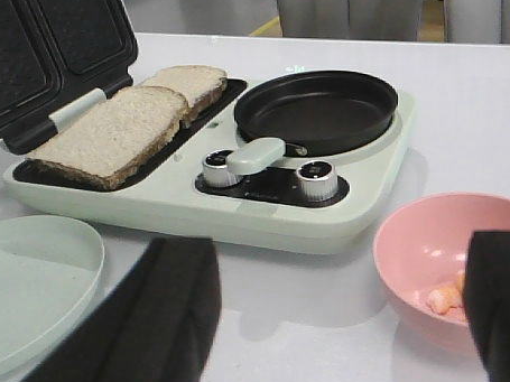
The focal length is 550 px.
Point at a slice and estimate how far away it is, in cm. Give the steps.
Position in the image: (105, 145)
Edge pixels: (64, 176), (178, 93)
Apparent span = sqrt((178 - 64)^2 + (176 - 93)^2) = 141 px
Physical span: about 13.2 cm
Depth = focal length * physical span / apparent span = 550 * 13.2 / 141 = 51.5 cm
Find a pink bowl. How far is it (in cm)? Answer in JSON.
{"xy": [423, 240], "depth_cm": 41.2}
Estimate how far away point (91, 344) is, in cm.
7.5
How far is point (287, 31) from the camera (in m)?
1.797
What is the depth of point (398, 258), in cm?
39.5
